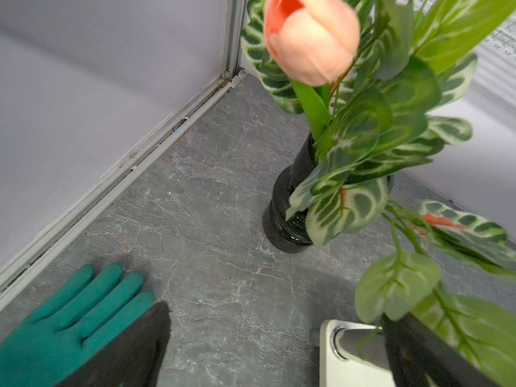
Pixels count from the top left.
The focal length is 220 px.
The gripper tips — how far from the teal glove at (59,328)?
A. 25.2 centimeters
B. 10.6 centimeters
C. 6.9 centimeters
D. 16.3 centimeters
A. 25.2 centimeters
How far is the plant at (360,133) in front of your fingers, counting only the direction they point?
A. 4.2 centimeters
B. 6.4 centimeters
A. 4.2 centimeters
Estimate how far the plant at (360,133) sits to the left or right of the gripper tips.
A. 4.3 centimeters to the right
B. 4.3 centimeters to the left
A. 4.3 centimeters to the right
Point the gripper at the plant at (360,133): going by the camera picture, up or down?
A. down
B. up
B. up
